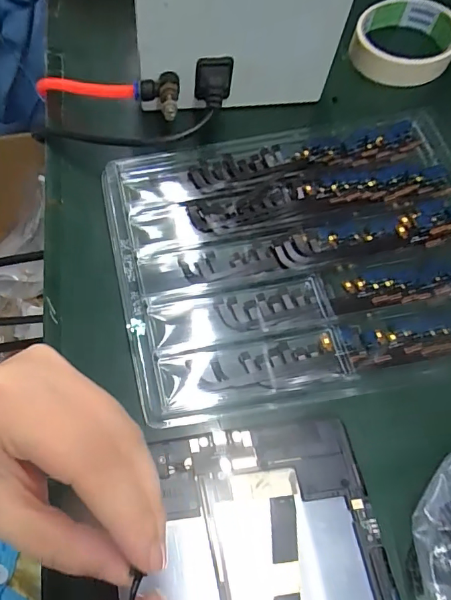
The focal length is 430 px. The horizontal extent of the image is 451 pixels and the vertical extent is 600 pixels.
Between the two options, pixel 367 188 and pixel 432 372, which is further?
pixel 367 188

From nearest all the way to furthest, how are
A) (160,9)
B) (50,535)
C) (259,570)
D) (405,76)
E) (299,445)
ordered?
(50,535) → (259,570) → (299,445) → (160,9) → (405,76)

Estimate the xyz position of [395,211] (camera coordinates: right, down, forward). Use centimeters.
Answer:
(12.2, -5.9, 37.8)

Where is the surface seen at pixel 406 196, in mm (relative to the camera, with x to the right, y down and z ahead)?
(131, -71, 386)

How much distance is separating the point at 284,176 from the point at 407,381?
181 mm

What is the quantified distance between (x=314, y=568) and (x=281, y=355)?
0.442 feet

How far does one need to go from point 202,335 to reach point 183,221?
99 mm

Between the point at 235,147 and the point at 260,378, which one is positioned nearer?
the point at 260,378

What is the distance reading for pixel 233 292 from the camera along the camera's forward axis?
0.326 m

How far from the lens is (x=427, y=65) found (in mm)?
463

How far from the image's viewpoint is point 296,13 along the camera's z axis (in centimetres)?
37.8

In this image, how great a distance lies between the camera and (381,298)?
0.342 meters

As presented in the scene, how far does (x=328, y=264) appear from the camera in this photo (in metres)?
0.347

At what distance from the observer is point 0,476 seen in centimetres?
12.3

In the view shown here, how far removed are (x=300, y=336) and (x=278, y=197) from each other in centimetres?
11.7

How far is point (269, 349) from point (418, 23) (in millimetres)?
375

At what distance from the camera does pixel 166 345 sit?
29.8cm

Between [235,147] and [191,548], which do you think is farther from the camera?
[235,147]

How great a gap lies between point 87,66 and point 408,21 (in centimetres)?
30.6

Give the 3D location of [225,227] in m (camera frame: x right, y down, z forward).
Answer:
(-0.004, -0.049, 0.349)

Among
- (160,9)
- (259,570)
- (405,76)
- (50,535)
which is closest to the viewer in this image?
(50,535)

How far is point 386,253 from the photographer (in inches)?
14.07

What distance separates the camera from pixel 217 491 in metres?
0.234
